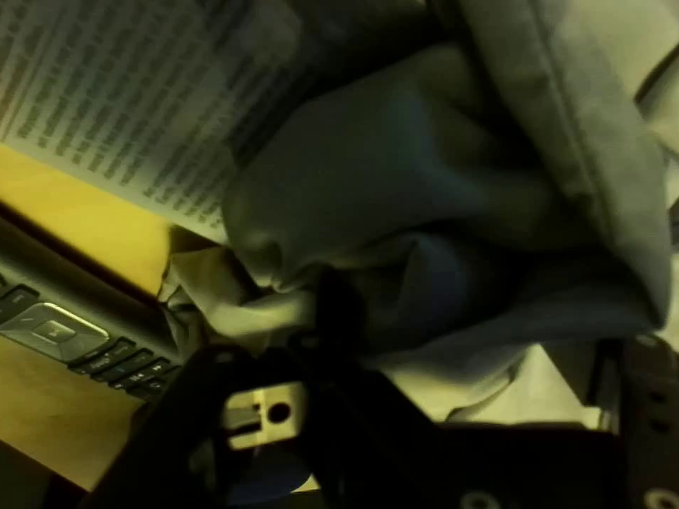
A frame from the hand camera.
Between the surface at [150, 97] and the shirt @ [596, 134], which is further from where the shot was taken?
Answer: the surface at [150, 97]
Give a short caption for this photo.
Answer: Crumpled cloth on a cluttered table
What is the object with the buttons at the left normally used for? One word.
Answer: Calling
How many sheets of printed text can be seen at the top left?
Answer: There is one printed sheet.
